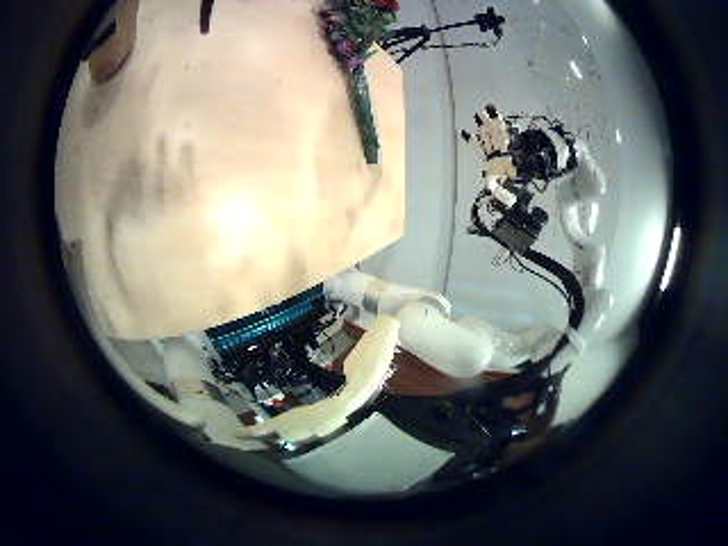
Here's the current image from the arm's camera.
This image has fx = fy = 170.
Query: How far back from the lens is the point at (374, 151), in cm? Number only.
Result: 48.3
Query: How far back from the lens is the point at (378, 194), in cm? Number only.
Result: 57.3
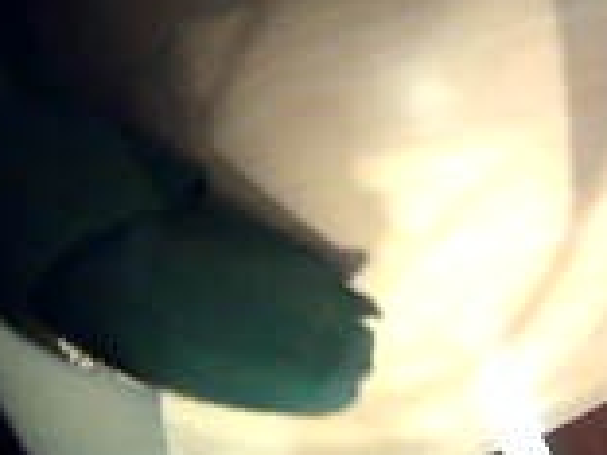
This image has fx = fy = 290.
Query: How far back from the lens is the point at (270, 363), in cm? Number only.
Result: 3.2
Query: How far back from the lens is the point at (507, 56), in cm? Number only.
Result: 2.7
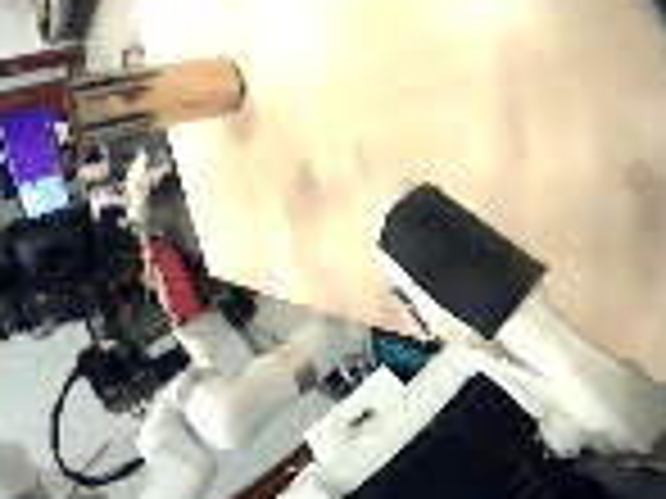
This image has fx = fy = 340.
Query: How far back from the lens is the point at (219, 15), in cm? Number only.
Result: 48.1
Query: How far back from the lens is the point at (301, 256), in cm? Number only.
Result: 60.6
